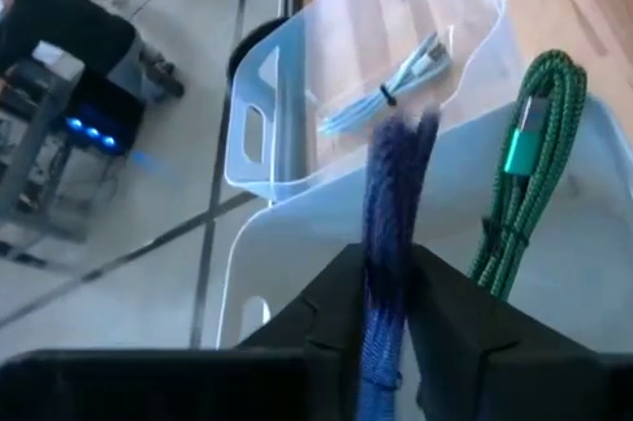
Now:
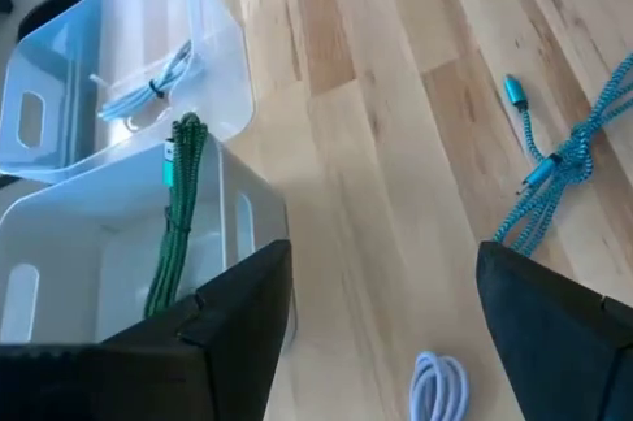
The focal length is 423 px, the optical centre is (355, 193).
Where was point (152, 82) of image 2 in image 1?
[384, 86]
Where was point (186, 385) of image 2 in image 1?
on the gripper
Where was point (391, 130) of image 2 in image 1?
out of view
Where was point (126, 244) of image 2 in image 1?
hidden
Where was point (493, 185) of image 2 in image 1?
out of view
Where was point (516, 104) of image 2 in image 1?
out of view
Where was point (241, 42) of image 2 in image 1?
[494, 29]
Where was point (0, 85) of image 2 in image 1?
[169, 154]
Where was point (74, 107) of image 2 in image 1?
[288, 125]
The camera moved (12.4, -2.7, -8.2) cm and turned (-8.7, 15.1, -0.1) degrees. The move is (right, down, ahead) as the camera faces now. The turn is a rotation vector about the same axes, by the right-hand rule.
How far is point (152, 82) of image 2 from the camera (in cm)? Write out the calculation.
Match in image 1: (384, 86)
Lens distortion: small
Without the rotation = (384, 86) rotated by (8.7, -15.1, 0.1) degrees = (270, 11)
Parallax in x = 270 - 152 = 118 px
Pixels from centre = 270 - 355 = -85 px
Depth = (focal length · move right - pixels from centre · move ahead) / parallax = (423 · 12.4 - (-85) · (-8.2)) / 118 = (5245.2 - 697) / 118 = 4548.2 / 118 = 38.5 cm
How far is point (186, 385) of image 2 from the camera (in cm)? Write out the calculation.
Match in image 1: it moves with the camera, so can't triangulate
Depth by eye ≈ 5.0 cm
